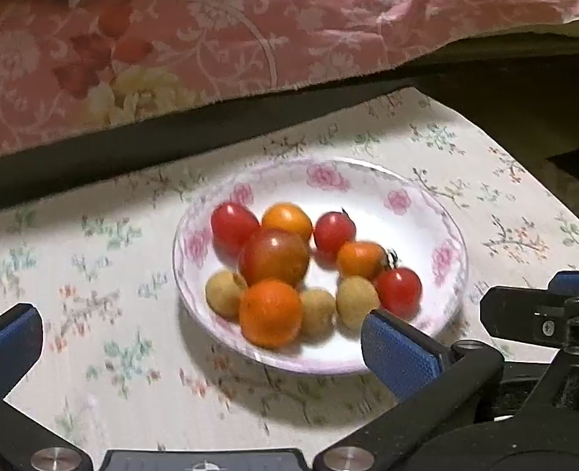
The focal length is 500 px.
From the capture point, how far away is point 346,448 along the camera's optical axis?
2.70 inches

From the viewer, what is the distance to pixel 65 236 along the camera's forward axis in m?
0.347

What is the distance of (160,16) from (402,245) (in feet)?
0.814

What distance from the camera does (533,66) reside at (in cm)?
53.0

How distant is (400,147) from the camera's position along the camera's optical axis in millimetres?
445

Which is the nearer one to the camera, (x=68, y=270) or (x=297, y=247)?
(x=297, y=247)

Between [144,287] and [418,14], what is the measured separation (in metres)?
0.343

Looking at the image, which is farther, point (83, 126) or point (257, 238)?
point (83, 126)

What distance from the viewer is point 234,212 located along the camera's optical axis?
1.044 feet

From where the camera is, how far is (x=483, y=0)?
447mm

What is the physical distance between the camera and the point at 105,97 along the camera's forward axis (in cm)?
35.4

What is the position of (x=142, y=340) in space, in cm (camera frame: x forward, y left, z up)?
(28.7, 8.7, -6.4)

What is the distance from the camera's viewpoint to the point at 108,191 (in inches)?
15.01

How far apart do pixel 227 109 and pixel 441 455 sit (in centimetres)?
37.4

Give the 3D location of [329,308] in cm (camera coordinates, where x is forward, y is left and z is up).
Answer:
(28.1, -2.3, -4.1)

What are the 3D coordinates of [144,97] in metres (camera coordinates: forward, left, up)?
(0.367, 0.112, 0.107)

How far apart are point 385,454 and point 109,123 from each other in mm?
354

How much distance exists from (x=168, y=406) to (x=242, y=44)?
0.279m

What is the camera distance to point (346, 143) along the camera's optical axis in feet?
1.457

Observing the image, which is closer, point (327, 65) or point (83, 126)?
point (83, 126)

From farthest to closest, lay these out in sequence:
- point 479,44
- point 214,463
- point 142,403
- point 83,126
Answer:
point 479,44 → point 83,126 → point 142,403 → point 214,463

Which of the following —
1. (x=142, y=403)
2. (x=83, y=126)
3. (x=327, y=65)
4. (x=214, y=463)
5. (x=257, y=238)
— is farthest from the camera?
(x=327, y=65)

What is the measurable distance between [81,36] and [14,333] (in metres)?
0.292
